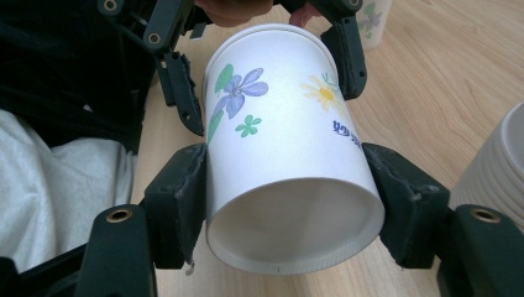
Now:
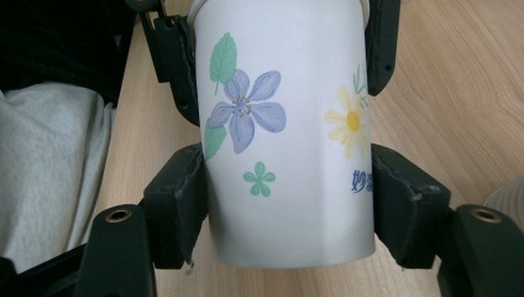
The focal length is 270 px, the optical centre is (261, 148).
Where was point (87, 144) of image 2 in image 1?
[115, 185]
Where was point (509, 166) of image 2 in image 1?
[458, 175]
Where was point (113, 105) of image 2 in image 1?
[133, 153]
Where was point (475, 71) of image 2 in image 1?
[428, 101]
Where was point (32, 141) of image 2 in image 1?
[74, 186]
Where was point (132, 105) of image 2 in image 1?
[151, 151]
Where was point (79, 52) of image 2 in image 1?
[106, 111]
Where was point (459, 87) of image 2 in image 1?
[415, 115]
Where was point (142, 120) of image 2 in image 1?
[160, 163]
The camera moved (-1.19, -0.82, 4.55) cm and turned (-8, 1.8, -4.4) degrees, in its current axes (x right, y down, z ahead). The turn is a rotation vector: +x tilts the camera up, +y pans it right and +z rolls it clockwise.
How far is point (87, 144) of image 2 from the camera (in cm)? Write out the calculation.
Match in image 1: (115, 185)
Lens distortion: small
Corrected for the turn = (115, 185) rotated by (8, -1.8, 4.4) degrees = (104, 136)
Shift in x = 104 - 87 = 17 px
Pixels from centre = 104 - 261 = -157 px
Depth = (focal length · move right - pixels from centre · move ahead) / shift = (270 · (-1.19) - (-157) · 4.55) / 17 = (-321.3 - (-714.35)) / 17 = 393.05 / 17 = 23.1 cm
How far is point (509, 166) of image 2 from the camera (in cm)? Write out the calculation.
Match in image 1: (458, 175)
Lens distortion: small
Corrected for the turn = (458, 175) rotated by (8, -1.8, 4.4) degrees = (443, 151)
Shift in x = 443 - 509 = -66 px
Pixels from centre = 443 - 261 = 182 px
Depth = (focal length · move right - pixels from centre · move ahead) / shift = (270 · (-1.19) - 182 · 4.55) / (-66) = (-321.3 - 828.1) / (-66) = -1149.4 / (-66) = 17.4 cm
